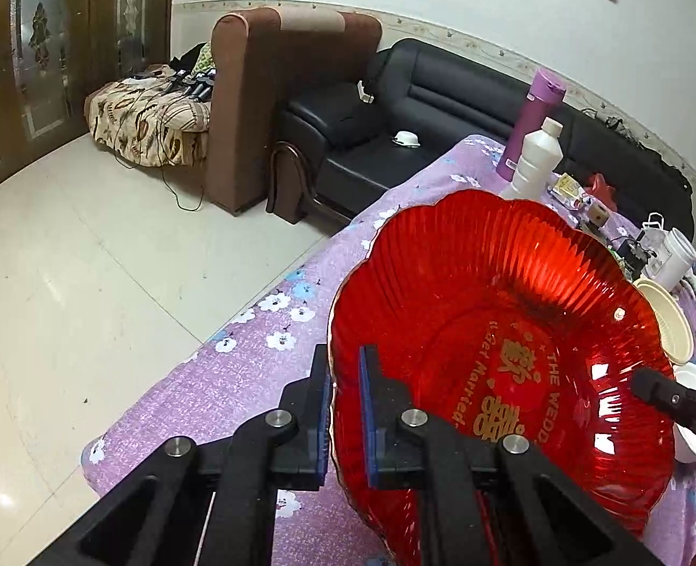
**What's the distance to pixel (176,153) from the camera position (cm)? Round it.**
133 cm

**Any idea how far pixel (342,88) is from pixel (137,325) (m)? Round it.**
1.38 m

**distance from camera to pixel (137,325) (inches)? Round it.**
40 in

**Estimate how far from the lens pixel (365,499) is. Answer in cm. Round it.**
9 cm

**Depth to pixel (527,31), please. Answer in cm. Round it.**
112 cm

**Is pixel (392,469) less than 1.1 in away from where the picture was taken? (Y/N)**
N

